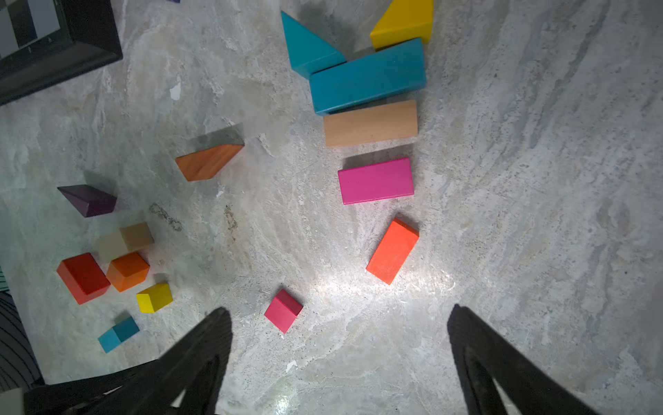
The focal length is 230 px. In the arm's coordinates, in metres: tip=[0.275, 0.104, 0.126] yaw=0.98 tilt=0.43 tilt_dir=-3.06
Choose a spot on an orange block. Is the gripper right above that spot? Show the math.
Orange block: pixel (391, 251)
Spot straight below the gripper: (374, 249)
Gap right in the image ≈ 0.014 m
Gap up in the image ≈ 0.000 m
Image right, in the arm's axes = (cos(yaw), sin(yaw)) = (cos(0.98), sin(0.98)) = (0.557, 0.830)
Image up, in the arm's axes = (-sin(yaw), cos(yaw)) = (-0.830, 0.557)
Move = gap right × image right + gap up × image up = 0.014 × (0.557, 0.830) + 0.000 × (-0.830, 0.557) = (0.008, 0.012) m
Target = tip + move = (0.275, 0.104) + (0.008, 0.012) = (0.283, 0.116) m
Distance to move = √(0.008² + 0.012²) = 0.014 m
Lined up (within 0.02 m)? 0.014 < 0.02, so yes
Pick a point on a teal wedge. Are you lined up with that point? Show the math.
Teal wedge: pixel (308, 48)
Spot straight below the gripper: (374, 249)
Gap right in the image ≈ -0.053 m
Gap up in the image ≈ 0.150 m
Image right, in the arm's axes = (cos(yaw), sin(yaw)) = (cos(0.98), sin(0.98)) = (0.557, 0.830)
Image up, in the arm's axes = (-sin(yaw), cos(yaw)) = (-0.830, 0.557)
Move = gap right × image right + gap up × image up = -0.053 × (0.557, 0.830) + 0.150 × (-0.830, 0.557) = (-0.154, 0.040) m
Target = tip + move = (0.275, 0.104) + (-0.154, 0.040) = (0.121, 0.144) m
Distance to move = √((-0.154)² + 0.040²) = 0.159 m
Lined up (within 0.02 m)? 0.159 ≥ 0.02, so no
